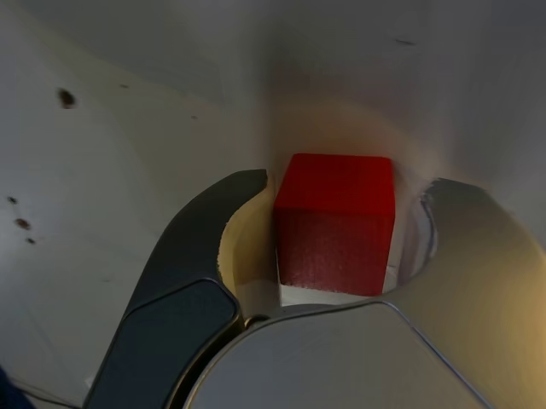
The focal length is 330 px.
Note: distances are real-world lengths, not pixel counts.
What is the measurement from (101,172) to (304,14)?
13.5 cm

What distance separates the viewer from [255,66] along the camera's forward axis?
0.130 meters

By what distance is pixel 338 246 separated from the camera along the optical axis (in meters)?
0.112

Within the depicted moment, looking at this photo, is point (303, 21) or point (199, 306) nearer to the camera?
point (199, 306)

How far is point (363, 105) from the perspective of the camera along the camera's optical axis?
0.421 ft

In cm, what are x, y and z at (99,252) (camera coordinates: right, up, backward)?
(-11.8, -3.3, -22.9)

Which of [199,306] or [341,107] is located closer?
[199,306]

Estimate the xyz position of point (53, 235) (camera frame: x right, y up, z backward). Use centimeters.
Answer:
(-15.2, -2.2, -23.1)

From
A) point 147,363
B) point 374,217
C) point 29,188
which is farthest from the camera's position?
point 29,188

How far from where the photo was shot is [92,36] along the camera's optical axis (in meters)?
0.139

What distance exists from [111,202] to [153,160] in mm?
48

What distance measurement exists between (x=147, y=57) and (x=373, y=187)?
0.106m

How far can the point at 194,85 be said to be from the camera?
14.1 cm

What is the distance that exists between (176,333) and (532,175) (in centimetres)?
14.1

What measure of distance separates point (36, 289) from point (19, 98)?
0.615ft

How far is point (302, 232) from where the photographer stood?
0.366ft

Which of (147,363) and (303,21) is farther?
(303,21)

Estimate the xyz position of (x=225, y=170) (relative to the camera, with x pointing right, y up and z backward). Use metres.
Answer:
(-0.022, 0.017, -0.162)

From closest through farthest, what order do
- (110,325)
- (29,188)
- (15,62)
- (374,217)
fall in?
(374,217), (15,62), (29,188), (110,325)

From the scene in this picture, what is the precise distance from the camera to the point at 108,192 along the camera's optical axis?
0.192 meters

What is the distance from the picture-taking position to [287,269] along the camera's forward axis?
0.393 ft

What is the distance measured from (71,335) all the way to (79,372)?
89 millimetres

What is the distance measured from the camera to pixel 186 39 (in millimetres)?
130
